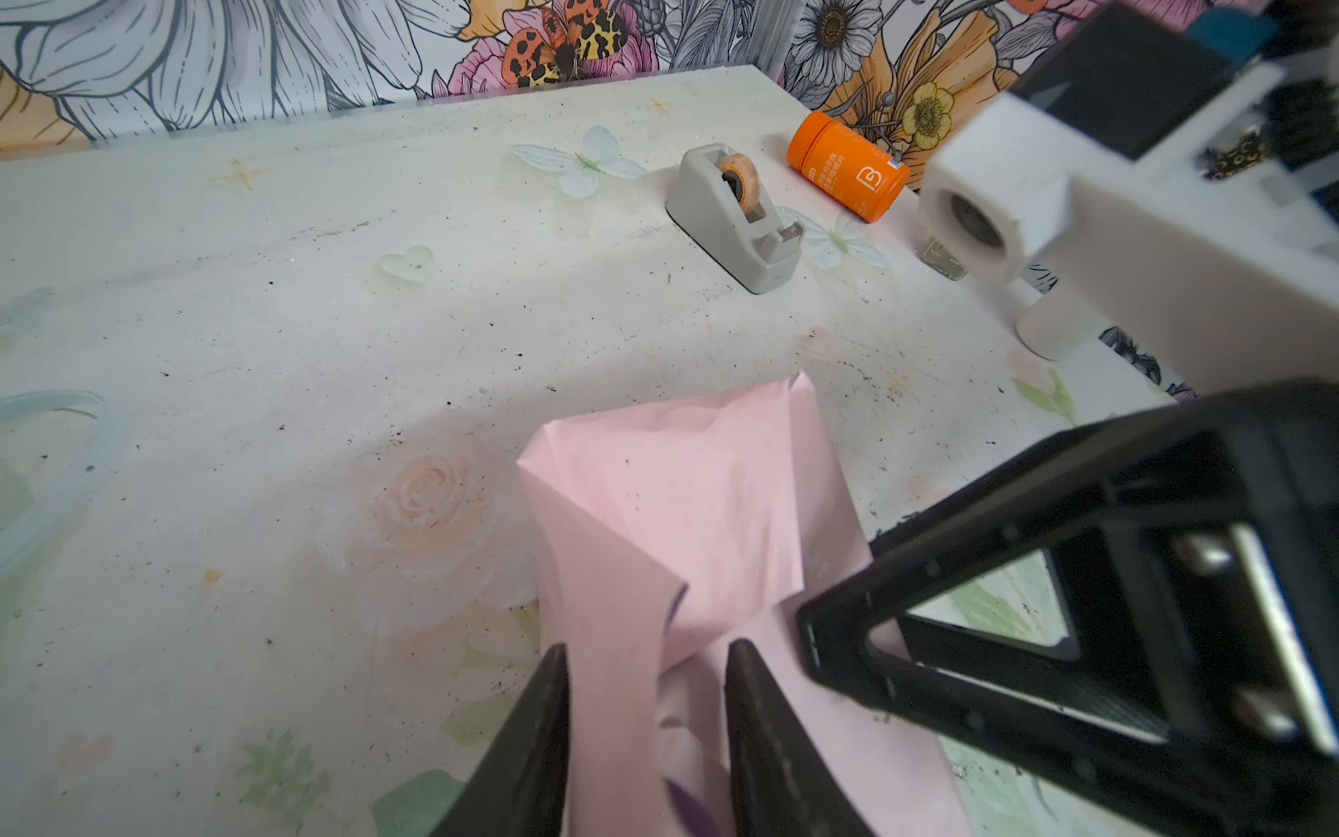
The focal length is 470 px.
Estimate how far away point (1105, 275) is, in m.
0.105
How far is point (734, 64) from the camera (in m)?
0.665
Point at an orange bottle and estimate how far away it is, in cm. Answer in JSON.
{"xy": [848, 169], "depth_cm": 44.7}
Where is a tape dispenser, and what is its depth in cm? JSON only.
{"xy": [731, 217], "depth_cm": 36.4}
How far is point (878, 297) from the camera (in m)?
0.413
